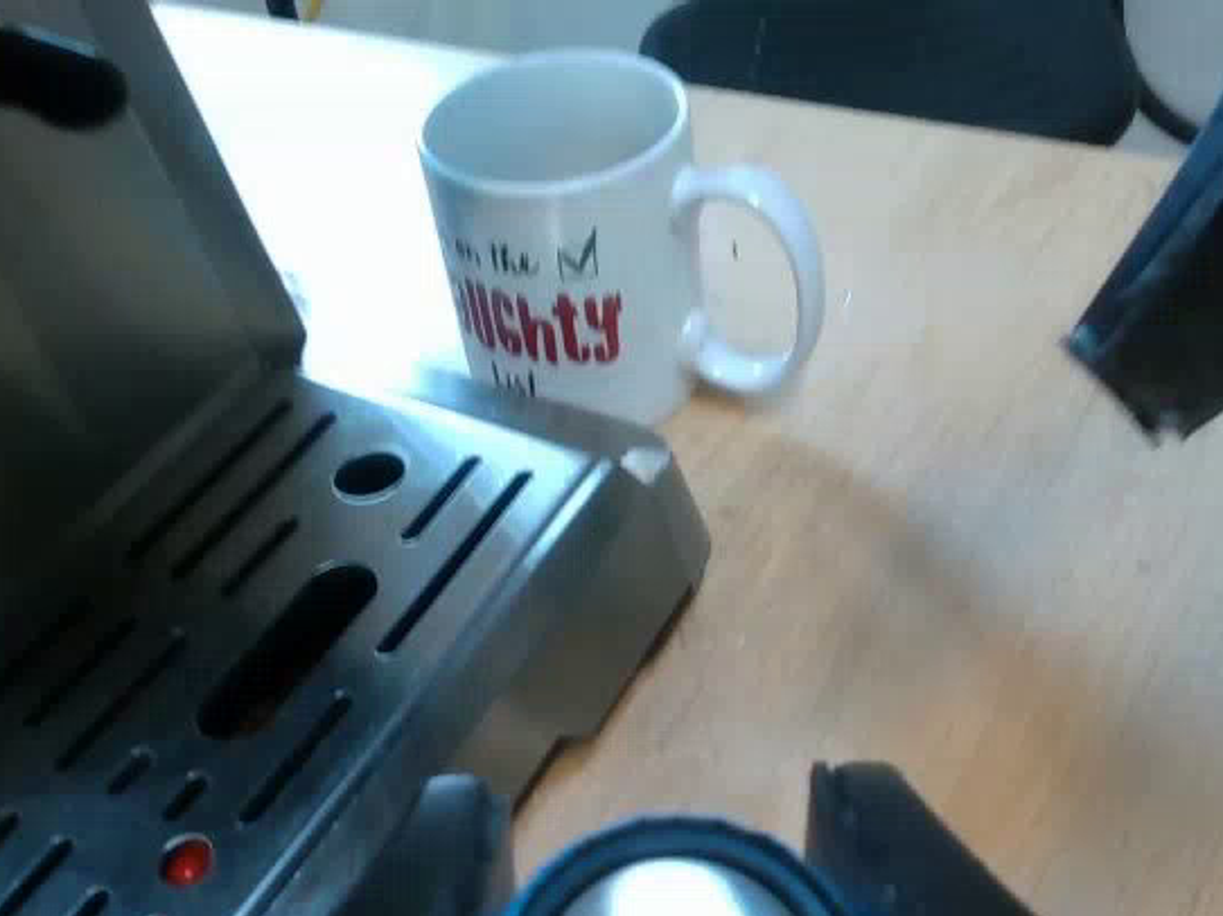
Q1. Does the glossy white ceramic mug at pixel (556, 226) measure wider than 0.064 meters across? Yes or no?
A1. Yes.

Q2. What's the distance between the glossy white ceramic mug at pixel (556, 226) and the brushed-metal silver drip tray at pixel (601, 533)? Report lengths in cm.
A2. 9.8

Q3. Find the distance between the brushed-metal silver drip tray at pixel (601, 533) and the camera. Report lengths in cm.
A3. 33.8

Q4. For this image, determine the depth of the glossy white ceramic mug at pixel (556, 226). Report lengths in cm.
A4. 38.2

